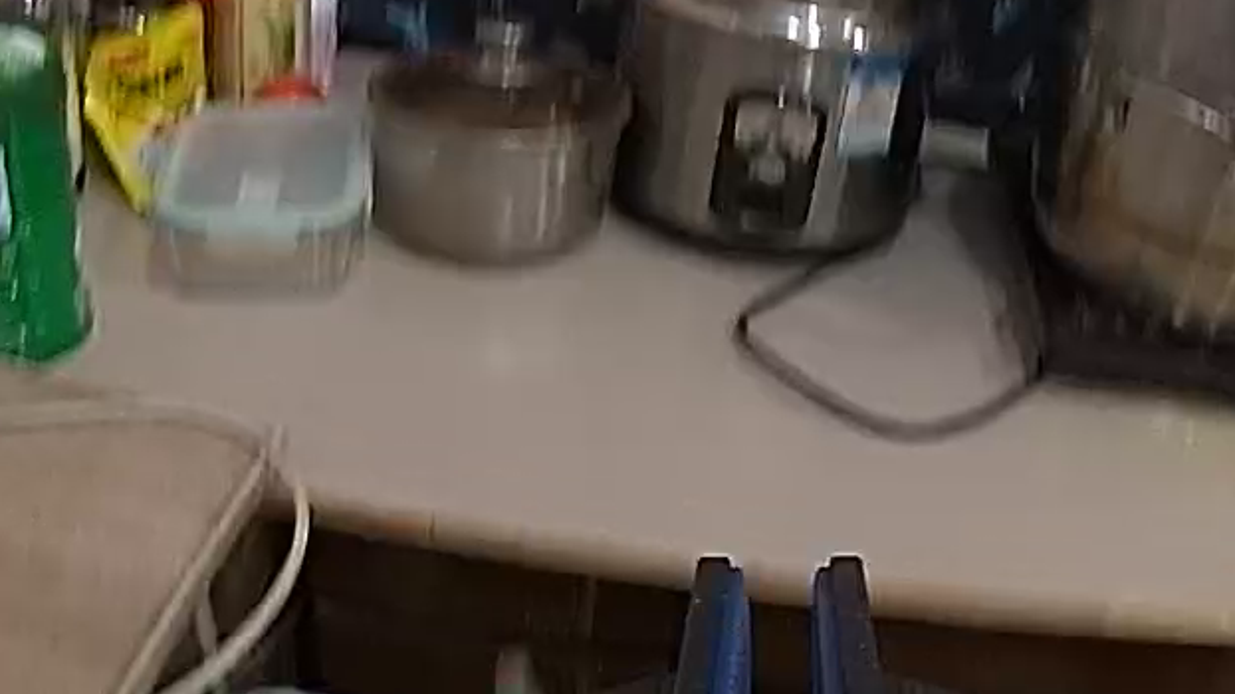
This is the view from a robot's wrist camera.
**Question:** Horizontally, relative to the small lidded pot located at (x=490, y=159), is the rice cooker left or right in the picture?
**Answer:** Right.

**Question:** Is the small lidded pot located at (x=490, y=159) narrow enough for gripper fingers that max out at 10 centimeters?
**Answer:** Nope.

